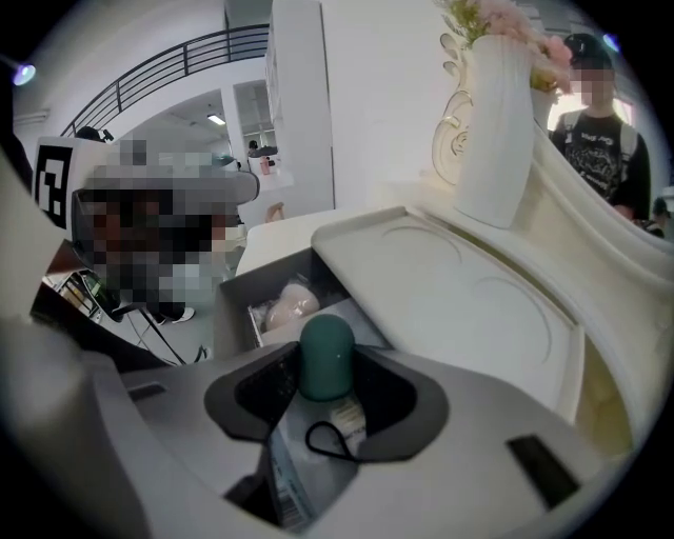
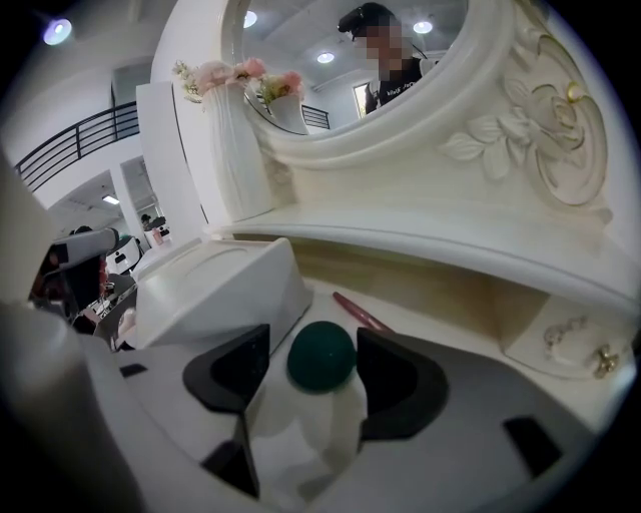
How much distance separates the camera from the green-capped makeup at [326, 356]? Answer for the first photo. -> 9.4 cm
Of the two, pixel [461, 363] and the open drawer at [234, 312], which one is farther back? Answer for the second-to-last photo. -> the open drawer at [234, 312]
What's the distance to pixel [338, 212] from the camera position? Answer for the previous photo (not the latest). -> 42.7 cm
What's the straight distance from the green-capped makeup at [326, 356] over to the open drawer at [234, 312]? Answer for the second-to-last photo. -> 10.2 cm
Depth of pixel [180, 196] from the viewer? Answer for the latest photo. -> 72.2 cm
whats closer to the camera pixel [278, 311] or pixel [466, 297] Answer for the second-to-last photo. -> pixel [466, 297]
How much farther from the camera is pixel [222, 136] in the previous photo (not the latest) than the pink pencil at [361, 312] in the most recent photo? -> 231.0 cm
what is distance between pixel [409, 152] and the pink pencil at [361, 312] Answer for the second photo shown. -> 17.6 cm
